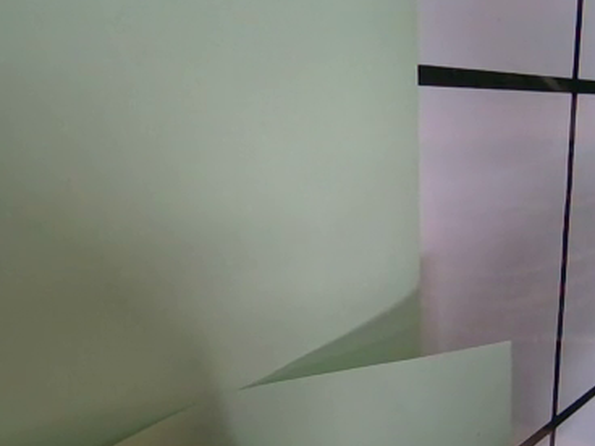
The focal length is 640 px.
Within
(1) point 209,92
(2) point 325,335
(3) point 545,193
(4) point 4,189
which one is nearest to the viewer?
(4) point 4,189

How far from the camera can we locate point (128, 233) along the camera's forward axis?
0.081 m

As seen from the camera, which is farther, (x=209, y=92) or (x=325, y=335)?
(x=325, y=335)

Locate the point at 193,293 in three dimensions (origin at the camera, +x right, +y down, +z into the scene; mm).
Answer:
(-15, 10, 90)

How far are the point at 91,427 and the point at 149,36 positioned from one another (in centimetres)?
5.1

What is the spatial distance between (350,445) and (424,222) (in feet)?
0.154

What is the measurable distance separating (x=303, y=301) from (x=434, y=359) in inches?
1.65

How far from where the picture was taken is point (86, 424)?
0.079 metres

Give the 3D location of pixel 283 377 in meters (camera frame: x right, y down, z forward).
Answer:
(-0.002, 0.026, 0.106)

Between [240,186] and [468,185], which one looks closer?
[240,186]

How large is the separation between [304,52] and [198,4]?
22mm

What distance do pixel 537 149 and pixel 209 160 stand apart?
0.363 ft

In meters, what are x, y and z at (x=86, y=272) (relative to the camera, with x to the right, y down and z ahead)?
(-0.026, 0.006, 0.077)

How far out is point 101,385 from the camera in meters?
0.080

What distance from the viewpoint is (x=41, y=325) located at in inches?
2.88

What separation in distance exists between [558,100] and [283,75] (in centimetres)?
10.7

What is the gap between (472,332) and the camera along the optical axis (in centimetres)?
15.5

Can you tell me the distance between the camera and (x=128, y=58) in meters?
0.079

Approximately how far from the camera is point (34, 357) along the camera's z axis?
73 mm

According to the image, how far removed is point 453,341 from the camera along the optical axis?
149 millimetres

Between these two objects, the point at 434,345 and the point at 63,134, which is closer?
the point at 63,134

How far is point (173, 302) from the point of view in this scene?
0.288 ft

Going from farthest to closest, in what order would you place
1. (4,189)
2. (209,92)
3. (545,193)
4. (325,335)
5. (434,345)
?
1. (545,193)
2. (434,345)
3. (325,335)
4. (209,92)
5. (4,189)
